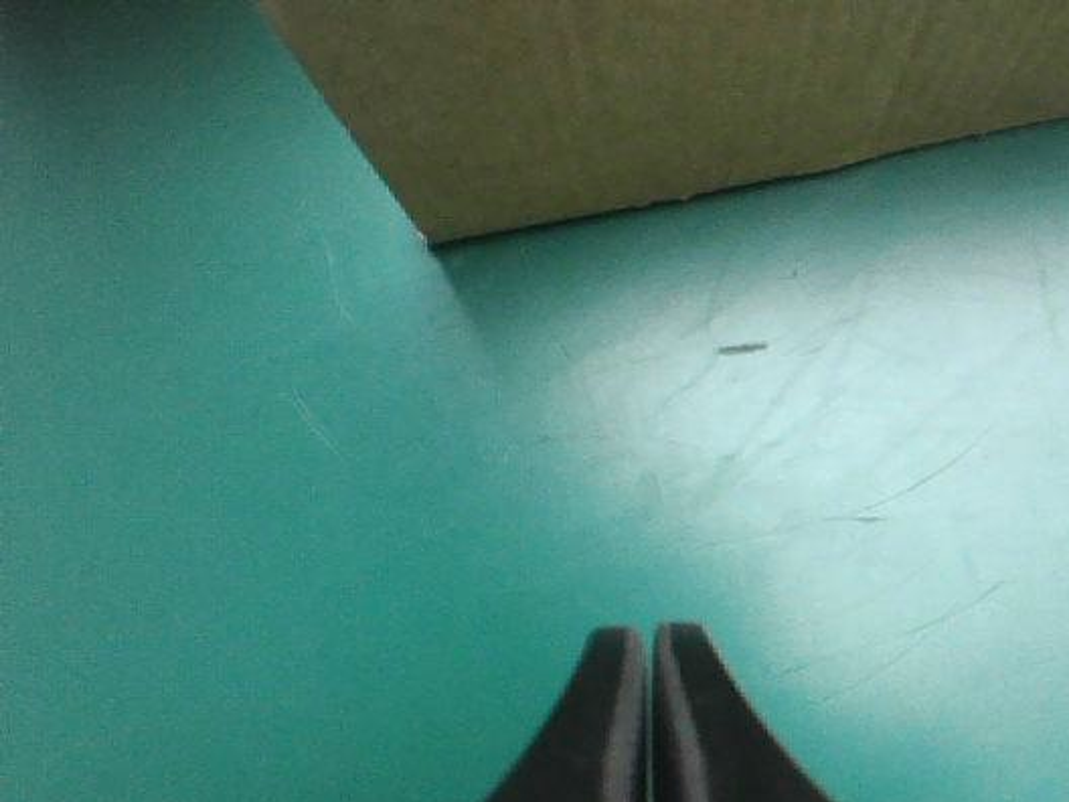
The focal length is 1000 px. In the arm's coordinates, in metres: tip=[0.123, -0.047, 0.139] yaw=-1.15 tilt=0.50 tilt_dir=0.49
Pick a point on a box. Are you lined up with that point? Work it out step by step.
Box: at (770, 104)
Spot straight below the gripper: (665, 651)
Gap right in the picture ≈ 0.021 m
Gap up in the picture ≈ 0.096 m
Picture right, in the arm's axes = (cos(yaw), sin(yaw)) = (cos(-1.15), sin(-1.15)) = (0.408, -0.913)
Picture up, in the arm's axes = (-sin(yaw), cos(yaw)) = (0.913, 0.408)
Move = gap right · picture right + gap up · picture up = 0.021 · (0.408, -0.913) + 0.096 · (0.913, 0.408) = (0.096, 0.020) m
Target = tip + move = (0.123, -0.047) + (0.096, 0.020) = (0.219, -0.027) m
Length of the move = √(0.096² + 0.020²) = 0.098 m
Lined up (within 0.02 m)? 0.098 ≥ 0.02, so no
